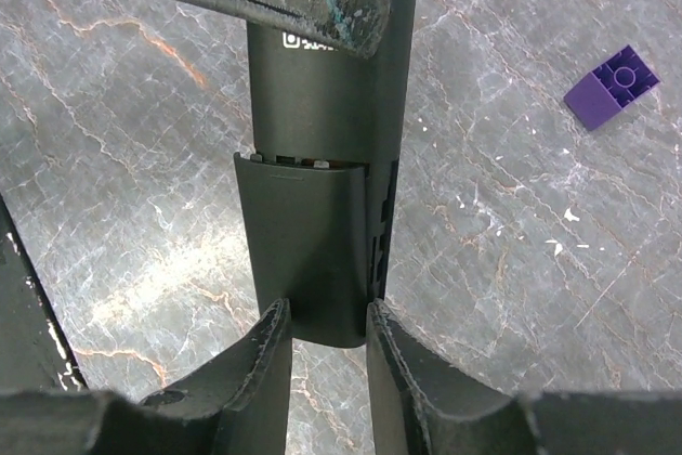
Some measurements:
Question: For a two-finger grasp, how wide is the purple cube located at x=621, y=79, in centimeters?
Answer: around 3.1 centimeters

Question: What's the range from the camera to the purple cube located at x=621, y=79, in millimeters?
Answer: around 299 millimeters

